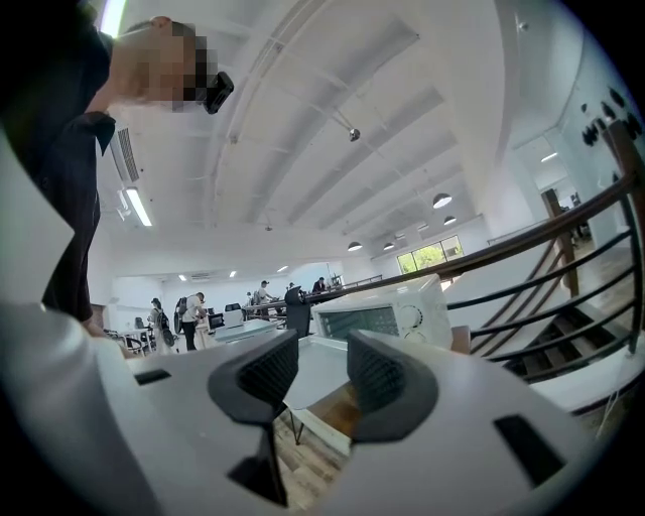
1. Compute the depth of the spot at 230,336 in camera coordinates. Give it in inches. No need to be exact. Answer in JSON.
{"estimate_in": 59}
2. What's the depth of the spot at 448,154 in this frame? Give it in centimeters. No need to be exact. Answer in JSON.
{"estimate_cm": 301}
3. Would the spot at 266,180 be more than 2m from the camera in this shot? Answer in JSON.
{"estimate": true}
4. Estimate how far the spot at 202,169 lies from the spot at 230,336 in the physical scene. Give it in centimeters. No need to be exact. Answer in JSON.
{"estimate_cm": 281}
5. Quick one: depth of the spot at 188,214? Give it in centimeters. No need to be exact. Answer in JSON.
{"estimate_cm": 302}
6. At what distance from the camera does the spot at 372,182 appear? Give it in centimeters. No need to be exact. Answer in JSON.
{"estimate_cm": 423}
